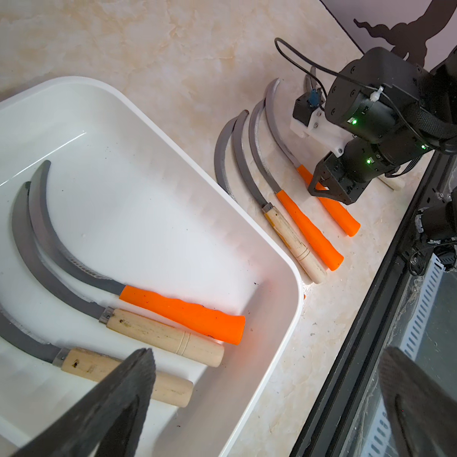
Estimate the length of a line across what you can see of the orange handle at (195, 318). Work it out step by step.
Actual size ≈ 14.4 cm
Edge pixels: (119, 298), (243, 331)
Apparent size = √((243 - 119)² + (331 - 298)²) = 128 px
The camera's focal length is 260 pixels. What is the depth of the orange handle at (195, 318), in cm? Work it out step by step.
Distance = focal length × actual size / apparent size = 260 × 14.4 / 128 = 29.2 cm
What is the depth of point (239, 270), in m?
0.35
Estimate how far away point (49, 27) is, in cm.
33.4
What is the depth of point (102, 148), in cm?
31.6
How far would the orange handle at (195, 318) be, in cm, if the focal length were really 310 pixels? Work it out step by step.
Distance = focal length × actual size / apparent size = 310 × 14.4 / 128 = 34.9 cm
